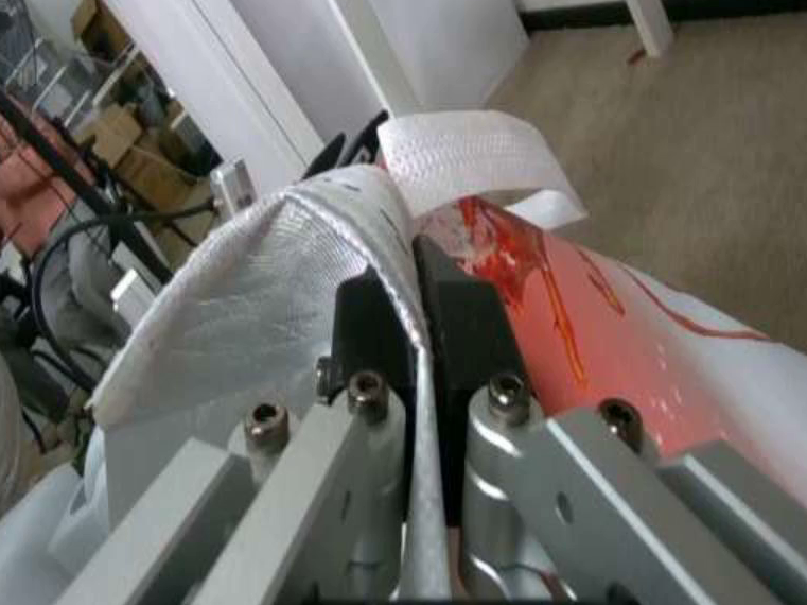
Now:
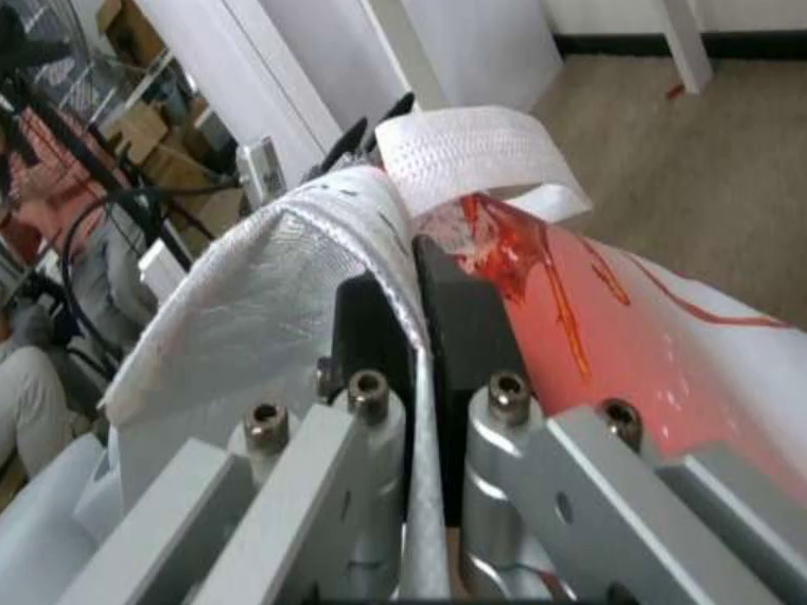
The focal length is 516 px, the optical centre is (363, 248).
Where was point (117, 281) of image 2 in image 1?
[78, 276]
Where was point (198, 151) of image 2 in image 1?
[174, 153]
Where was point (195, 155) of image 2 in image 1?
[171, 157]
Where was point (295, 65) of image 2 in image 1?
[247, 34]
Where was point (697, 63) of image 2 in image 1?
[658, 27]
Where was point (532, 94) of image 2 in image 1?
[499, 73]
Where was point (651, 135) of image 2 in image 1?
[613, 101]
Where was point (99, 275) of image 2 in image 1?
[60, 271]
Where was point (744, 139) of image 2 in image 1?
[704, 97]
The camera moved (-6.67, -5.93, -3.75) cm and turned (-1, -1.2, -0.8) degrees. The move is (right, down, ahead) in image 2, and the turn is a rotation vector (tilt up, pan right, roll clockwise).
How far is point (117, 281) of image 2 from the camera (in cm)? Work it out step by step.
Same point in image 1: (78, 276)
Lens distortion: small
Corrected for the turn = (78, 276) rotated by (1, 1.2, 0.8) degrees = (92, 263)
Parallax in x = 92 − 117 = -25 px
Pixels from centre = 92 − 363 = -271 px
Depth = (focal length × move right − pixels from centre × move ahead) / parallax = (516 × (-6.67) − (-271) × (-3.75)) / (-25) = (-3441.72 − 1016.25) / (-25) = -4457.97 / (-25) = 178.3 cm
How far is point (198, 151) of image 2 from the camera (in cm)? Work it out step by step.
Same point in image 1: (174, 153)
Lens distortion: small, but non-square pixels can throw off triangulation
Depth ≈ 366.6 cm
